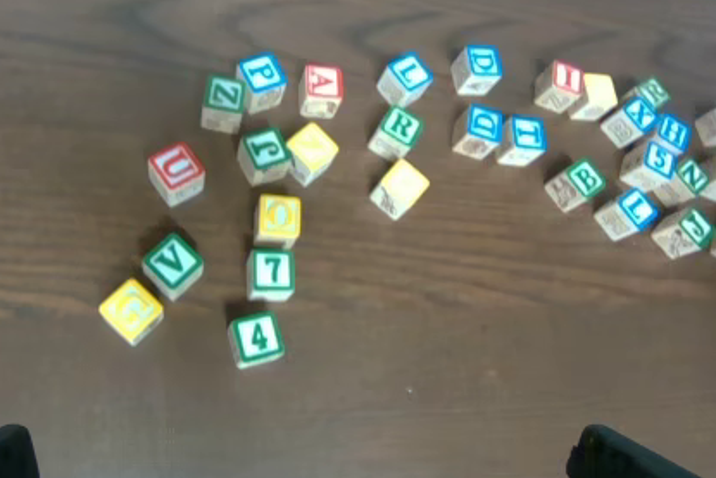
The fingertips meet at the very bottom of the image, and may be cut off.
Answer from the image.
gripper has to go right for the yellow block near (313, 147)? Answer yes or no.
yes
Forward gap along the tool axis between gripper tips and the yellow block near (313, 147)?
34.9 cm
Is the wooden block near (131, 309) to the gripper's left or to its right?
left
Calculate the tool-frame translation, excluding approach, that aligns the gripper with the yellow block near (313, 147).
right by 1.0 cm and down by 3.9 cm
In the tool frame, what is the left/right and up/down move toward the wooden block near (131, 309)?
left by 10.8 cm and down by 11.7 cm
